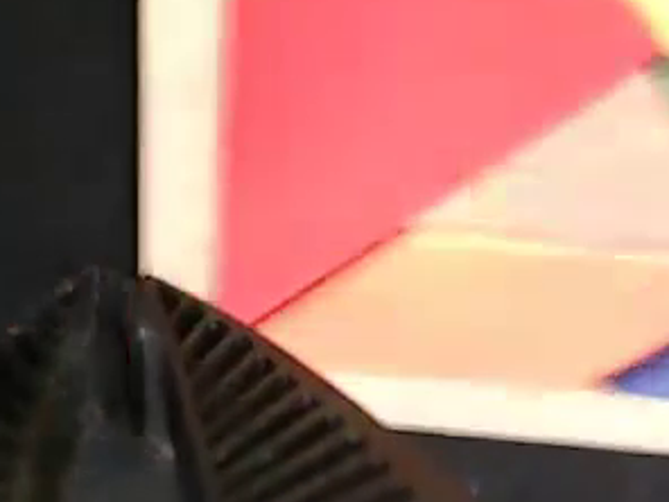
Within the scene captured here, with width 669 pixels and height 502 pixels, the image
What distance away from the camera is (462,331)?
152 millimetres

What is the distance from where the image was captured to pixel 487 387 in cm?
15.9

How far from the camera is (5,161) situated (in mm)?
134

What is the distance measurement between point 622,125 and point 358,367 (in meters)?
0.053

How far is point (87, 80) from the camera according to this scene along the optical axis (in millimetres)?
127

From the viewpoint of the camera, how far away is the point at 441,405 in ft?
0.530

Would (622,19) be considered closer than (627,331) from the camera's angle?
Yes

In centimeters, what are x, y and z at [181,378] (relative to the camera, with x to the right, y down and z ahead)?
(-1.6, 1.4, 11.0)

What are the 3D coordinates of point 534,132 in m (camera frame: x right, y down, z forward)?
(0.025, -0.015, 0.130)

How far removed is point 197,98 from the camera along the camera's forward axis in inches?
4.88

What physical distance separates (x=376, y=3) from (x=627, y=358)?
0.068 m

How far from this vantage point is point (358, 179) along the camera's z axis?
134 mm

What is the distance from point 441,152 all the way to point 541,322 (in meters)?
0.033

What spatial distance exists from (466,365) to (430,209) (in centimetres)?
3.0

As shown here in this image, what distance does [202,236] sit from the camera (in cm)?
13.7

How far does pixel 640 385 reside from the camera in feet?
0.523

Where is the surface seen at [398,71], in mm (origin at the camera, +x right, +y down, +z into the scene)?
(8, -22, 124)

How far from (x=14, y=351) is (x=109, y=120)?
3.7cm

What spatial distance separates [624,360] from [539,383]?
0.041ft
